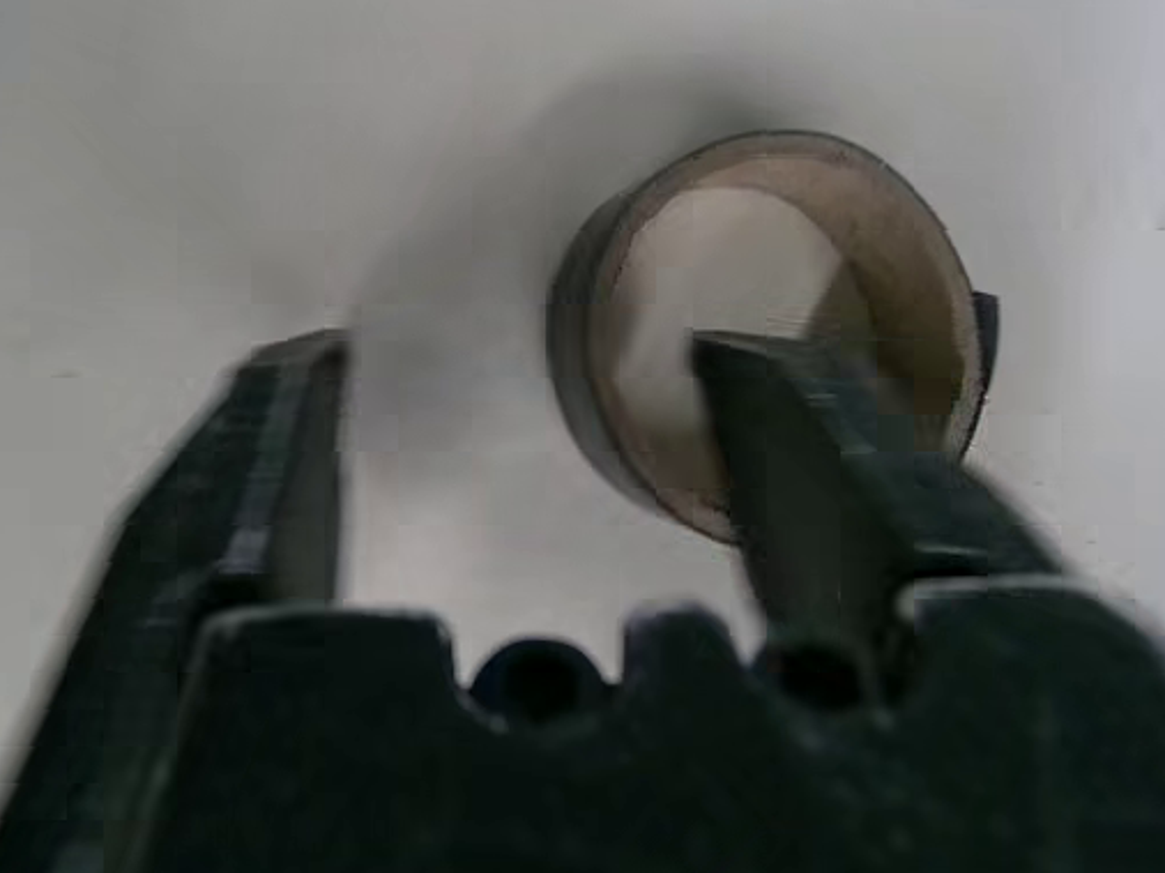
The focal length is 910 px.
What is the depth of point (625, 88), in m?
0.121
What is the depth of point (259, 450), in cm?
7.7
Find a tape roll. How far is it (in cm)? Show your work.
Position in the image: (786, 236)
Edge pixels: (560, 399), (959, 255)
Apparent span = √((959 - 560)² + (399 - 255)²) = 424 px
Physical span ≈ 5.6 cm
Distance from the camera = focal length · physical span / apparent span = 910 · 5.6 / 424 = 12.0 cm
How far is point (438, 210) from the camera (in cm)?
11.7
